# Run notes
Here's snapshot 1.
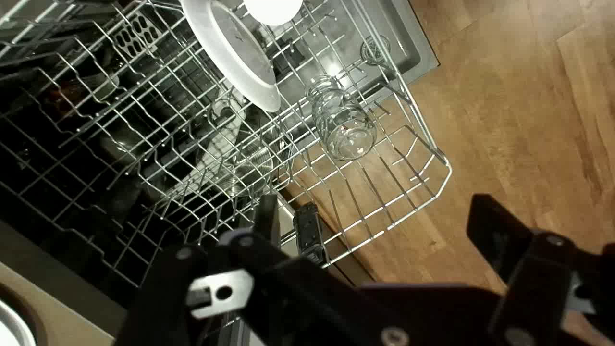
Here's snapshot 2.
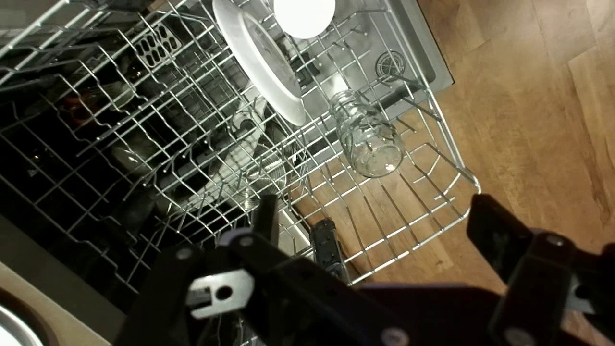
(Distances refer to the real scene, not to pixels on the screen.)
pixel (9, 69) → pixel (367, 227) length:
122.9 cm
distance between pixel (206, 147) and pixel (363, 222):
92.5 cm
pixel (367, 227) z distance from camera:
143.5 cm
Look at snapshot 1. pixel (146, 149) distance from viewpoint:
64.9 cm
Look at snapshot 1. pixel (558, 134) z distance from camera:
136.9 cm
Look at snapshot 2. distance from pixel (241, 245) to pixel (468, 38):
125.8 cm
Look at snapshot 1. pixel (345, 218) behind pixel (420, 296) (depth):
137.8 cm
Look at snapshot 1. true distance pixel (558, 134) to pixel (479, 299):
158.5 cm
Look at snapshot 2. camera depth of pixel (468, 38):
114.9 cm
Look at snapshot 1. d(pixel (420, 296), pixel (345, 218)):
139.1 cm
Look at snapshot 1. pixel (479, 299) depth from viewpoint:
9.3 cm
